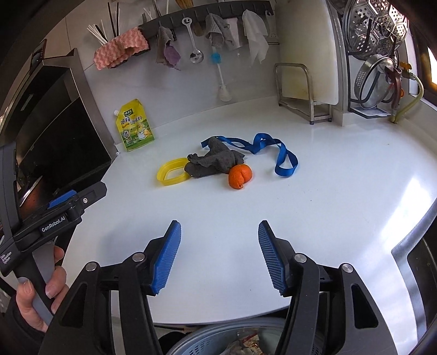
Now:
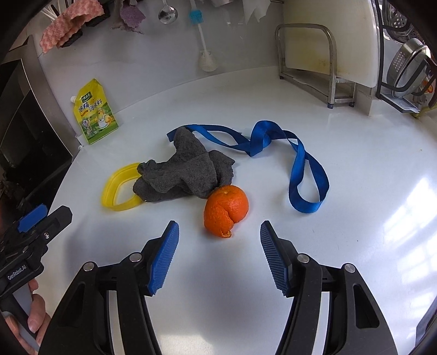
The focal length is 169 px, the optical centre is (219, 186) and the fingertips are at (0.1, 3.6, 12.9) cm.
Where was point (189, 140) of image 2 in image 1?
[218, 143]
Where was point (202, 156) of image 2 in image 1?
[226, 150]
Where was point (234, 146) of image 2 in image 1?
[243, 147]
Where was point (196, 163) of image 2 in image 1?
[224, 153]
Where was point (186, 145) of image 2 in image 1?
[217, 145]
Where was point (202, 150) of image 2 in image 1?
[226, 147]
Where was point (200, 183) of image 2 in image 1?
[226, 162]
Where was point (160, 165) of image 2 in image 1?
[200, 157]
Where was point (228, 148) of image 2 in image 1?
[240, 149]
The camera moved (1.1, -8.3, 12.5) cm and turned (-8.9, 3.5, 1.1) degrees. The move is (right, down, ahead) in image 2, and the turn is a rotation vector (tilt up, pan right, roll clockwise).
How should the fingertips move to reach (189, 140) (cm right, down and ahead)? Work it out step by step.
Same point in image 1: (218, 143)
Lens distortion: small
Corrected for the turn = (218, 143) rotated by (8.9, -3.5, -1.1) degrees = (206, 114)
Parallax in y = 114 - 140 = -26 px
Pixels from centre = 114 - 186 = -72 px
Depth = (focal length × move down - pixels from centre × move ahead) / parallax = (169 × (-8.3) - (-72) × 12.5) / (-26) = (-1402.7 - (-900)) / (-26) = -502.7 / (-26) = 19.3 cm
Right of the camera ≈ -3.6 cm
Down from the camera ≈ -5.4 cm
From the fingertips = (right, down, depth) - fingertips = (-3.6, -5.4, 19.3) - (0.1, 3.6, 12.9) = (-3.7, -9.0, 6.4) cm
Is that point where the fingertips would close? no
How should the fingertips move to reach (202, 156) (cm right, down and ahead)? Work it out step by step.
Same point in image 1: (226, 150)
Lens distortion: small
Corrected for the turn = (226, 150) rotated by (8.9, -3.5, -1.1) degrees = (215, 121)
Parallax in y = 121 - 156 = -35 px
Pixels from centre = 121 - 186 = -65 px
Depth = (focal length × move down - pixels from centre × move ahead) / parallax = (169 × (-8.3) - (-65) × 12.5) / (-35) = (-1402.7 - (-812.5)) / (-35) = -590.2 / (-35) = 16.9 cm
Right of the camera = (x - centre x) × depth / focal length = (202 - 219) × 16.9 / 169 = -1.7 cm
Down from the camera = (y - centre y) × depth / focal length = (156 - 186) × 16.9 / 169 = -3.0 cm
From the fingertips = (right, down, depth) - fingertips = (-1.7, -3.0, 16.9) - (0.1, 3.6, 12.9) = (-1.8, -6.6, 4.0) cm
Is that point where the fingertips would close? no
